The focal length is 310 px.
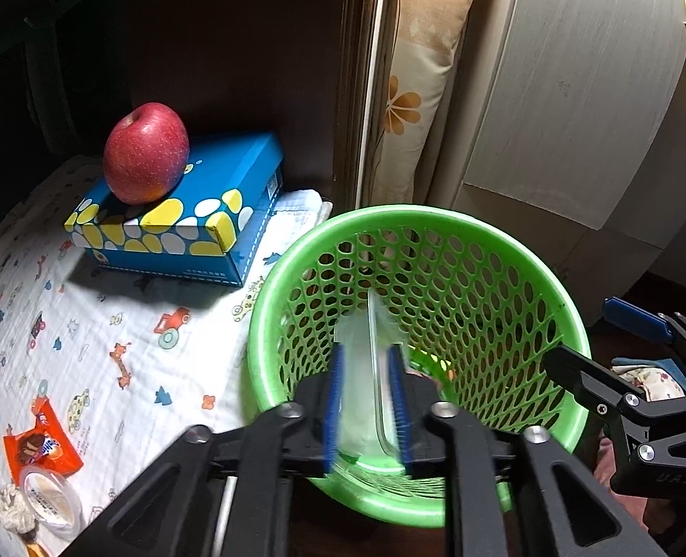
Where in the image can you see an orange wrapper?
(43,445)

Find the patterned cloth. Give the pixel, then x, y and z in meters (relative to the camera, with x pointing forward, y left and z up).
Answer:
[115,336], at (0.242, 0.231, -0.058)

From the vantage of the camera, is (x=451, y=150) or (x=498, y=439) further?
(x=451, y=150)

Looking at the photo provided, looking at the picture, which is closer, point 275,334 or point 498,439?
point 498,439

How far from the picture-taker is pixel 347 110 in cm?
28.9

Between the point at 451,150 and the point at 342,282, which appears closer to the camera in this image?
the point at 342,282

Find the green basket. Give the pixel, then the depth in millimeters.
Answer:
[462, 222], 276 millimeters

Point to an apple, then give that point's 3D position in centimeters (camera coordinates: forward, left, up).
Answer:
(146, 154), at (19.1, 15.8, 9.8)

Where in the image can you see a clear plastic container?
(365,385)

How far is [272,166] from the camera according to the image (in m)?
0.293

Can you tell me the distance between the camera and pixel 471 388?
351 millimetres

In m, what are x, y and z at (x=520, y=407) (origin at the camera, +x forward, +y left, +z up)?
(0.240, -0.170, -0.126)

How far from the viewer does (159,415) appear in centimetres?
19.9

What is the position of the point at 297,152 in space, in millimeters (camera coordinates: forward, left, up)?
(324, 53, 142)

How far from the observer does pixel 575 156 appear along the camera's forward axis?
411mm

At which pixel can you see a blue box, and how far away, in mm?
(214, 202), 223 mm

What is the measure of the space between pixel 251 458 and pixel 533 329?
285 mm

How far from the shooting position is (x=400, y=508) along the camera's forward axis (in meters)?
0.128

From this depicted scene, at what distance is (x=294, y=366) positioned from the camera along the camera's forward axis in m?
0.258

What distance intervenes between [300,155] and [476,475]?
338 millimetres

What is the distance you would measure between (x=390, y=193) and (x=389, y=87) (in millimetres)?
266

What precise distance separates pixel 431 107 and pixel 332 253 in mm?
447

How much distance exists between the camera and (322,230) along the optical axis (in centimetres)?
25.4
